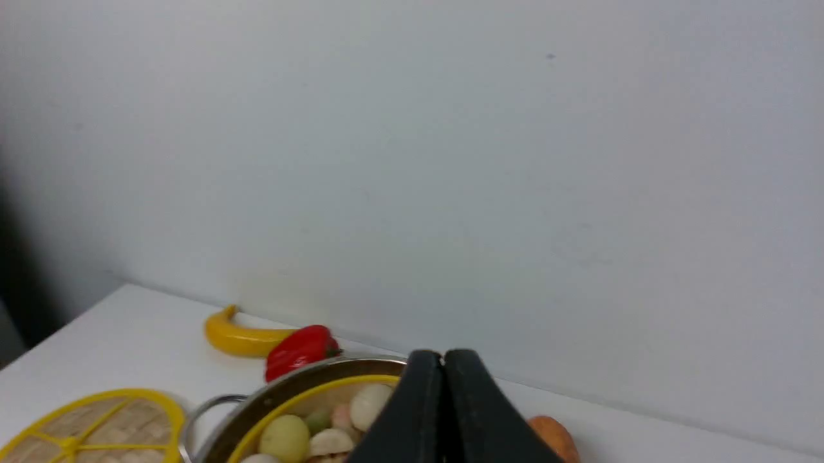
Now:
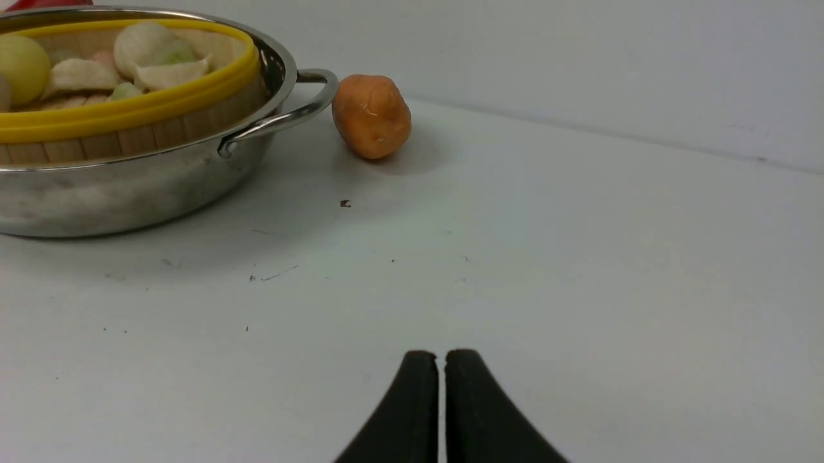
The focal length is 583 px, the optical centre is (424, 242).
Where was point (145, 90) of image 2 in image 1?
hidden
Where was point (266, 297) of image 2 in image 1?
out of view
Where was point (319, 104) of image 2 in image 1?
out of view
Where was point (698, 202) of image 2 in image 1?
out of view
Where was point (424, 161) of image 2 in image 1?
out of view
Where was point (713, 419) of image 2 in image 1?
out of view
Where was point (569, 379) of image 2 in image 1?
out of view
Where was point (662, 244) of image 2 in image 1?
out of view
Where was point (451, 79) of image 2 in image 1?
[621, 384]
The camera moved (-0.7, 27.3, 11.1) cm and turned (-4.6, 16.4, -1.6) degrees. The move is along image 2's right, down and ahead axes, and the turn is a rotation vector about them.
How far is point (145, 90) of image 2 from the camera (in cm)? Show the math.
Same point in image 1: hidden, so can't triangulate
Depth by eye ≈ 43.9 cm
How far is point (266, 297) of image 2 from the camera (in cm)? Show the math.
Same point in image 1: out of view, so can't triangulate
Depth by eye ≈ 35.0 cm
